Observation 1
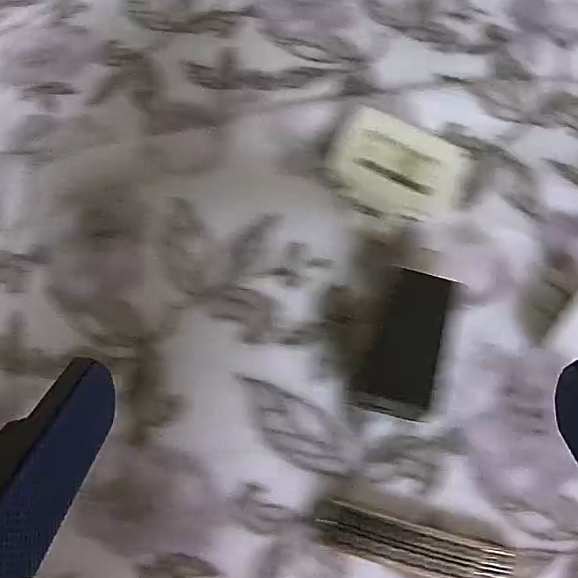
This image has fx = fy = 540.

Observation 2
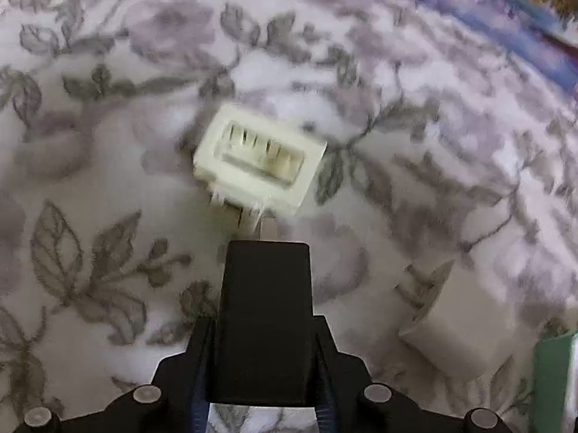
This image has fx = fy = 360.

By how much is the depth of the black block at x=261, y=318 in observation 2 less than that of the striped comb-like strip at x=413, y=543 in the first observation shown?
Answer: 7.3cm
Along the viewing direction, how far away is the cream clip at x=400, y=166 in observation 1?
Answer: ~23.1cm
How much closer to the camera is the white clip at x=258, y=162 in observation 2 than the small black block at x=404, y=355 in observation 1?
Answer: 3.0cm
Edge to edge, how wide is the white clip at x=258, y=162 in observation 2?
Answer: ~5.0cm
